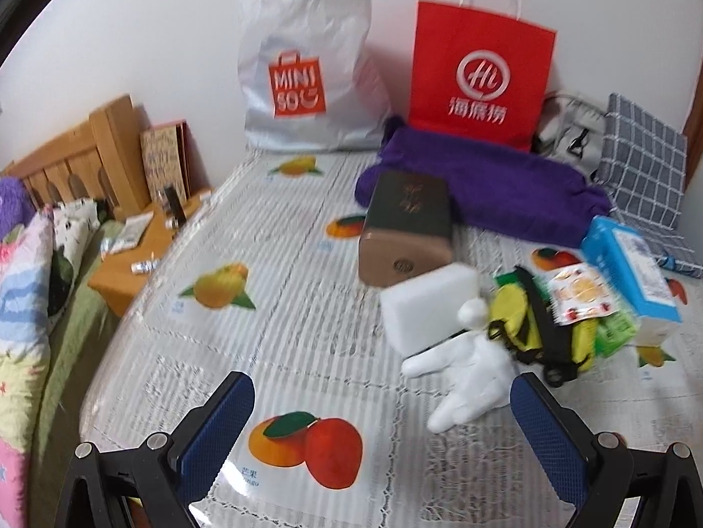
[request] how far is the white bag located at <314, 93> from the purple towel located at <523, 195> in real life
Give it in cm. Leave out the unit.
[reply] 34.5
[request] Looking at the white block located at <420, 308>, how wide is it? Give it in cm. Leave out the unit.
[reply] 5.3
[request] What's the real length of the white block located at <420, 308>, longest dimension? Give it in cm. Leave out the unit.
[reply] 8.1
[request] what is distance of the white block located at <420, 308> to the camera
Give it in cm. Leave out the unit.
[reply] 22.6
